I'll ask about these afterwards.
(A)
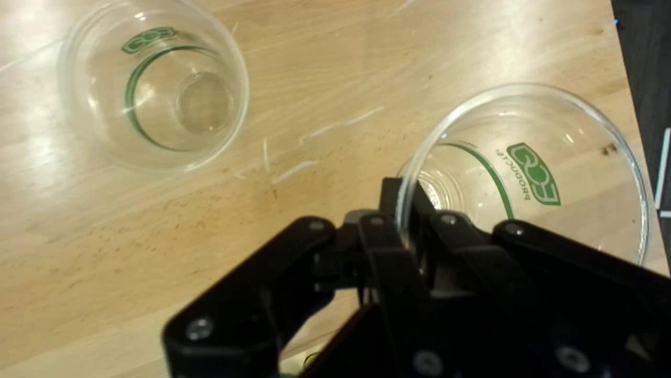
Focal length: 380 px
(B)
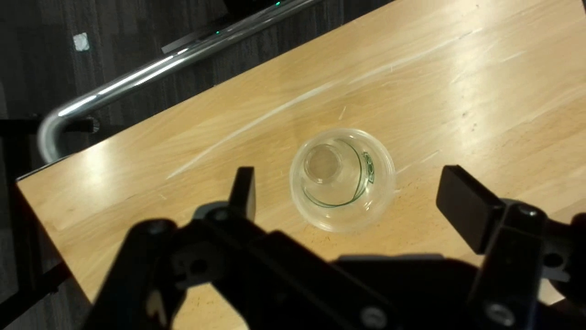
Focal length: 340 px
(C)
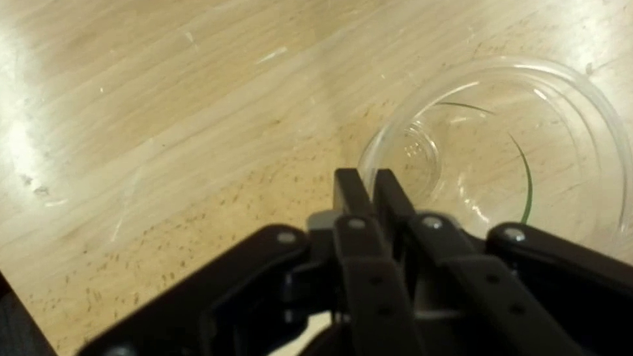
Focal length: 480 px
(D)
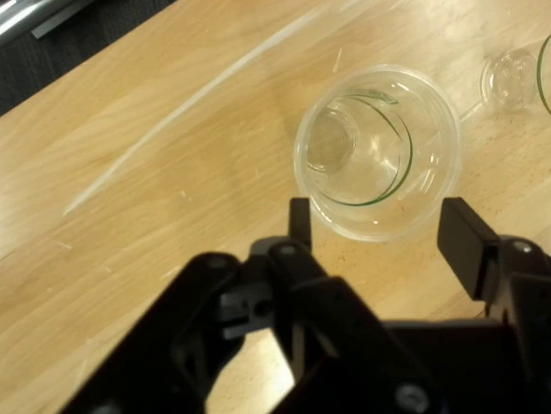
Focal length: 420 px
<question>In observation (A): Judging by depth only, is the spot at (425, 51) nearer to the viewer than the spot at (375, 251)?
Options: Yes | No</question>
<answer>No</answer>
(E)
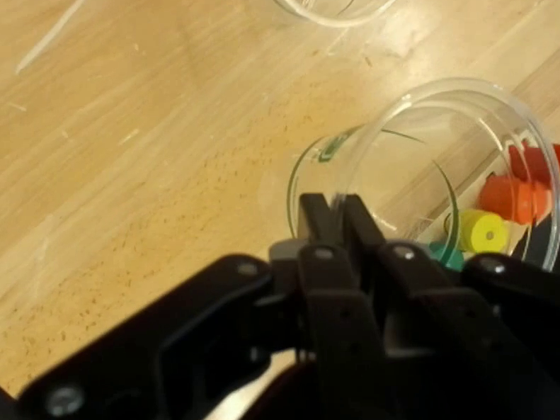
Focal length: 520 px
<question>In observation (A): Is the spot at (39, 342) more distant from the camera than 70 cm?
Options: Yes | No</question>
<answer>No</answer>
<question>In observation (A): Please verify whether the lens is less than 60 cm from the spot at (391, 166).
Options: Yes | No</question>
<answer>Yes</answer>
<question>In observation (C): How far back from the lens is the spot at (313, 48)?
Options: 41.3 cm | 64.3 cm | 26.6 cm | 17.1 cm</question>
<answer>26.6 cm</answer>
